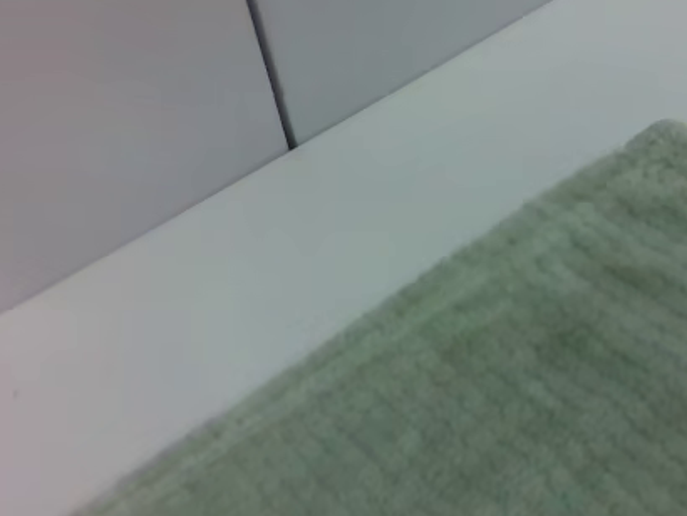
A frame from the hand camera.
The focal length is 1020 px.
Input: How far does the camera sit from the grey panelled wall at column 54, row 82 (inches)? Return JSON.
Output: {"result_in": 14.6}
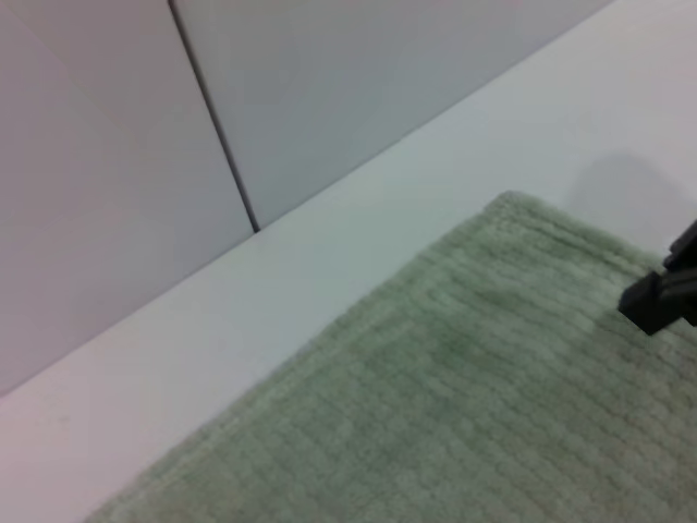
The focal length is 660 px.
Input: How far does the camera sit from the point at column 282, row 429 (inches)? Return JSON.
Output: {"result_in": 12.2}
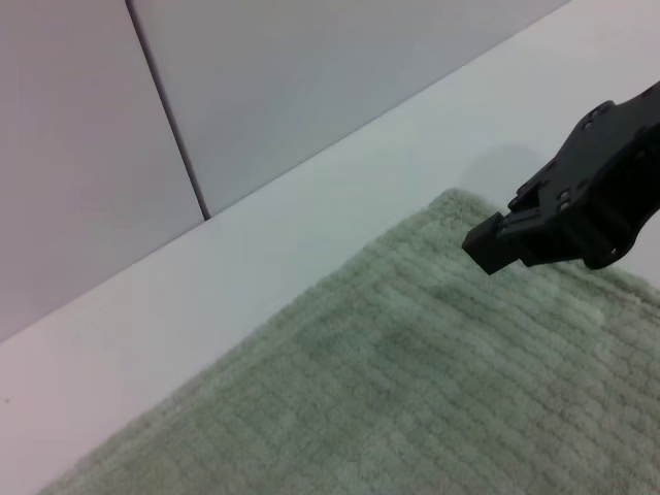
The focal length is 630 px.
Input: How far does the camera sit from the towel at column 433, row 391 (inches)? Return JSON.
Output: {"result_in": 11.5}
